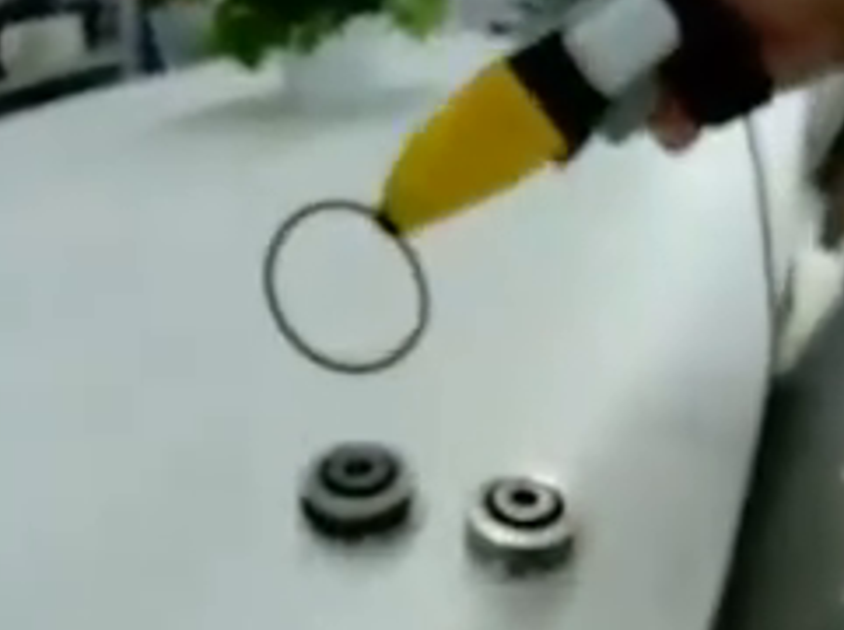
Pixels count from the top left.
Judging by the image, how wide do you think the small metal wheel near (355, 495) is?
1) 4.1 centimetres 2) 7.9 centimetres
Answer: 1) 4.1 centimetres
